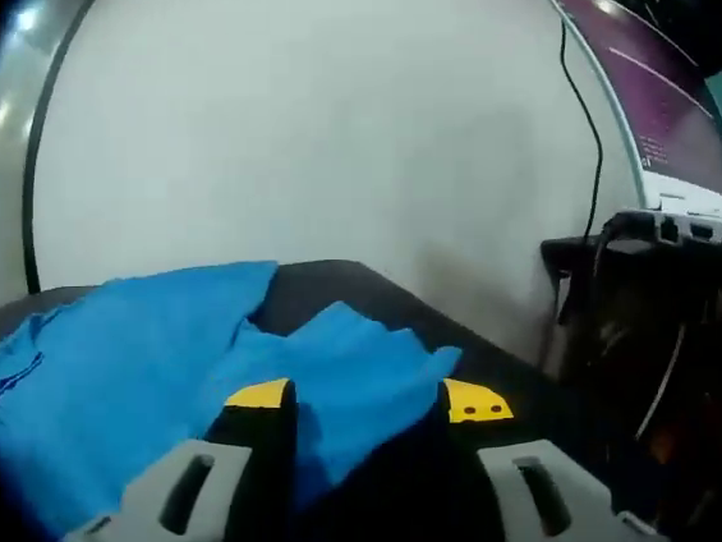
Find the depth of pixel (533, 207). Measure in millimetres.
around 774 mm
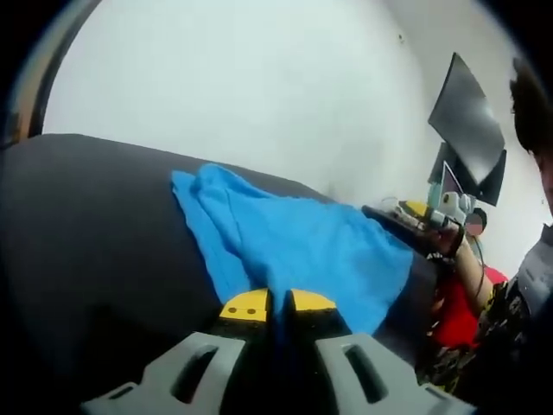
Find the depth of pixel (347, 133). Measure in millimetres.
around 906 mm
